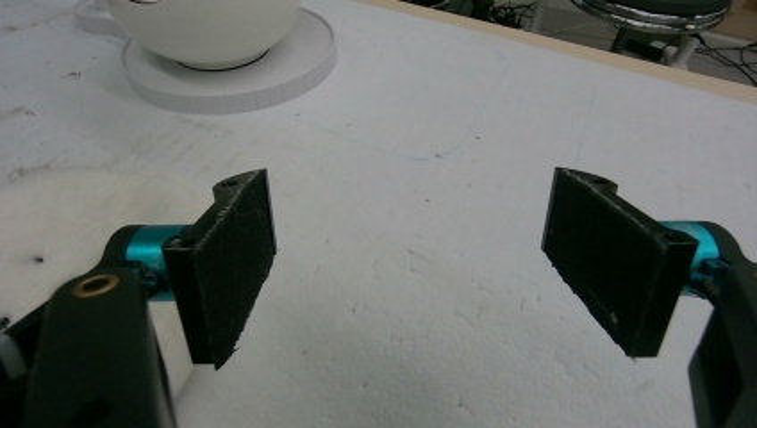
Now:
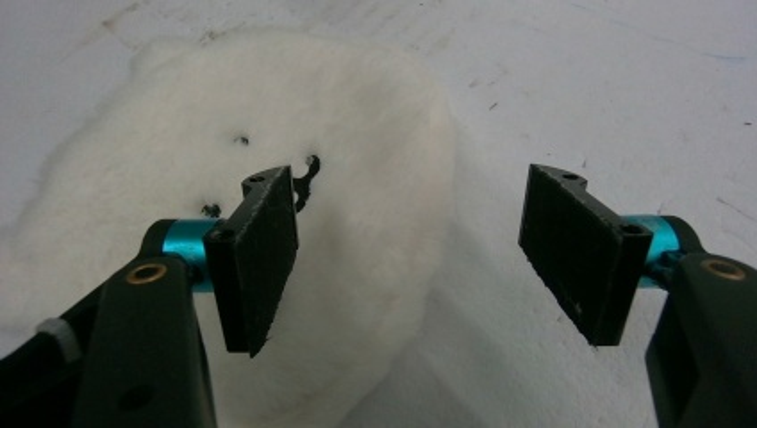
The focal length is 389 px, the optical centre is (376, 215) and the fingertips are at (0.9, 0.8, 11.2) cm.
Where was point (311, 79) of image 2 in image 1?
[103, 205]
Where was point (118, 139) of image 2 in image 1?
out of view
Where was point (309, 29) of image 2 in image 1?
[116, 162]
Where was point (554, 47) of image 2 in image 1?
[311, 160]
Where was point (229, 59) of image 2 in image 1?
[27, 196]
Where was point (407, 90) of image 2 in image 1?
[179, 205]
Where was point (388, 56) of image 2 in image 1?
[165, 182]
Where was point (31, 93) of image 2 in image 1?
out of view
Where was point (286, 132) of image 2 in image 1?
[78, 249]
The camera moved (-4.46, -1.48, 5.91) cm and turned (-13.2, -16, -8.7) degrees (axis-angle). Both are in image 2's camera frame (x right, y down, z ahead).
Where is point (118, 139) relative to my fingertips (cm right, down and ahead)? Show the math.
In image 1: out of view, so can't triangulate
Depth by eye ≈ 17.0 cm
Right of the camera = (x − centre x) × depth / focal length = (118 − 376) × 17.0 / 389 = -11.3 cm
Down from the camera = (y − centre y) × depth / focal length = (139 − 215) × 17.0 / 389 = -3.3 cm
Offset = (right, down, depth) − fingertips = (-11.3, -3.3, 17.0) − (0.9, 0.8, 11.2) = (-12.2, -4.1, 5.8) cm
If I closed now, would that point be between the fingertips? no
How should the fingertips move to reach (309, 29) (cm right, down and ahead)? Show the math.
In image 1: (116, 162)
Lens distortion: small
With the camera's turn undone = (116, 162) rotated by (13.2, 16, 8.7) degrees = (256, 50)
Disparity in x = 256 − 309 = -53 px
Pixels from centre = 256 − 376 = -120 px
Depth = (focal length × move right − pixels from centre × move ahead) / disparity = (389 × (-4.46) − (-120) × 5.91) / (-53) = (-1734.94 − (-709.2)) / (-53) = -1025.74 / (-53) = 19.4 cm
Right of the camera = (x − centre x) × depth / focal length = (309 − 376) × 19.4 / 389 = -3.3 cm
Down from the camera = (y − centre y) × depth / focal length = (29 − 215) × 19.4 / 389 = -9.3 cm
Offset = (right, down, depth) − fingertips = (-3.3, -9.3, 19.4) − (0.9, 0.8, 11.2) = (-4.2, -10.1, 8.2) cm
If I closed now, would that point be between the fingertips? no
